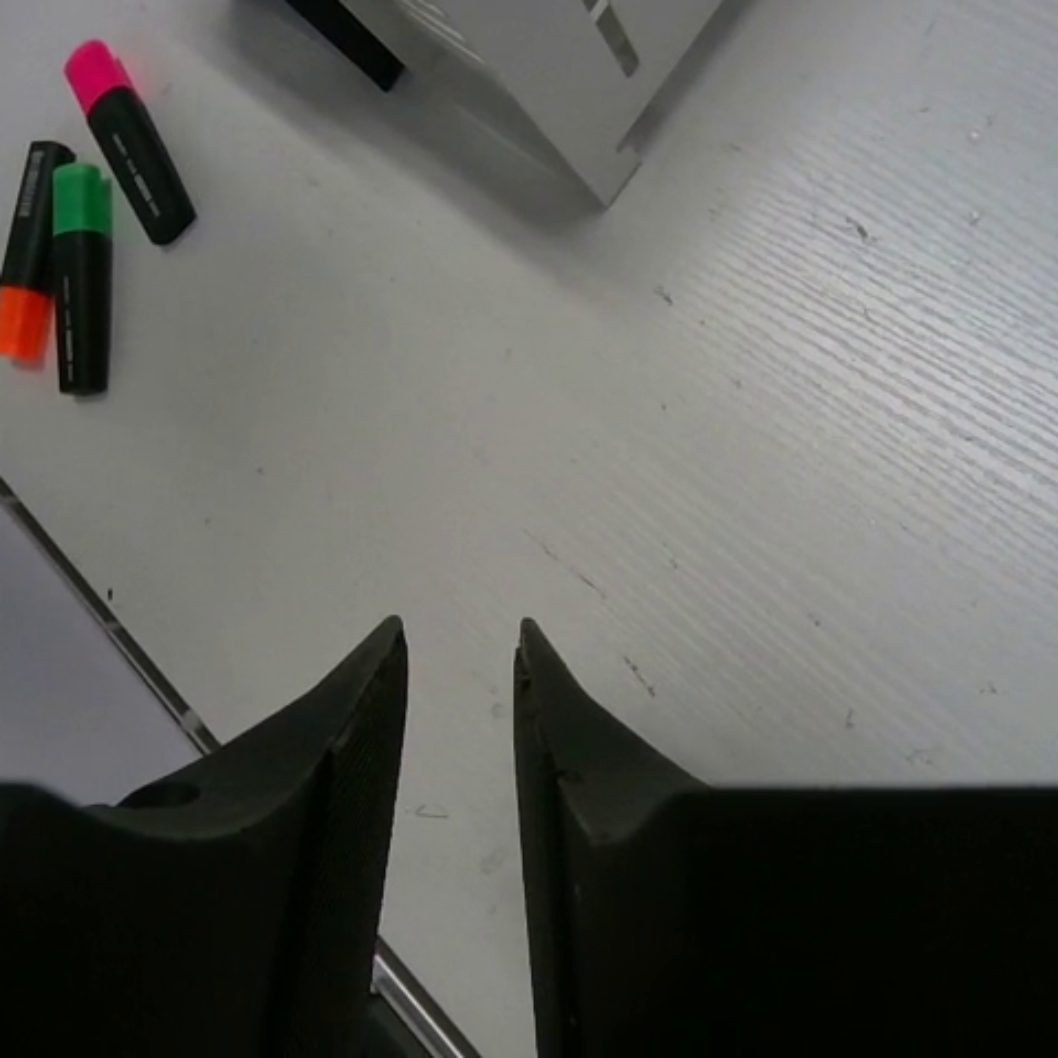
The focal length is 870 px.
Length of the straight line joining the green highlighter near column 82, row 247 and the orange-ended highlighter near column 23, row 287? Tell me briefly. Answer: Roughly 4.1 centimetres in a straight line.
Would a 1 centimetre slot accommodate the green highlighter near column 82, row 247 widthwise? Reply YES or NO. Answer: NO.
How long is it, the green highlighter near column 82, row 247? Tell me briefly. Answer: I'd put the green highlighter near column 82, row 247 at 10.8 centimetres.
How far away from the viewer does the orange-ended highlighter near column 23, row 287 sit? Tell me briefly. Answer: 40.8 centimetres or so.
